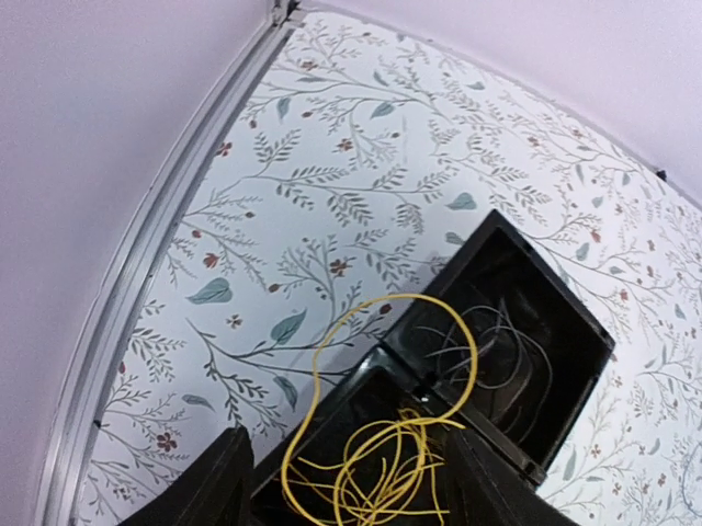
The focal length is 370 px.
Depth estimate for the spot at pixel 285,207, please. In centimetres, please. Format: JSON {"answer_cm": 29}
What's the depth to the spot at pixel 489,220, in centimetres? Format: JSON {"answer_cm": 23}
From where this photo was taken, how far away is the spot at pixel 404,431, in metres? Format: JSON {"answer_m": 0.24}
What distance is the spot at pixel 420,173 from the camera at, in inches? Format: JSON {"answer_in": 13}
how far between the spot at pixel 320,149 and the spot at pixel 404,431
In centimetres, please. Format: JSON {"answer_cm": 24}
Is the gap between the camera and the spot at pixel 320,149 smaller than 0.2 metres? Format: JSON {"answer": false}
